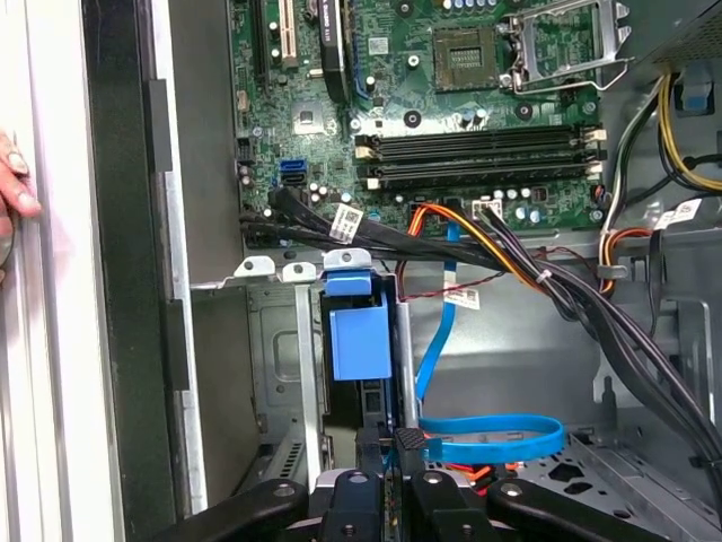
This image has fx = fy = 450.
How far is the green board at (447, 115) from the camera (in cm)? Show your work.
True span ~ 24.3 cm
Edge pixels: (238, 115), (598, 115)
Apparent span = 598 - 238 = 360 px
Distance from the camera = focal length * true span / apparent span = 450 * 24.3 / 360 = 30.4 cm
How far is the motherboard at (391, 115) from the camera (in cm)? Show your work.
True span ~ 24.5 cm
Edge pixels: (237, 115), (599, 115)
Apparent span = 599 - 237 = 362 px
Distance from the camera = focal length * true span / apparent span = 450 * 24.5 / 362 = 30.5 cm
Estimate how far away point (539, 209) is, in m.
0.30
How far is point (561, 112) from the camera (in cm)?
29.9
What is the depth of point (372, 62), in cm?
30.2
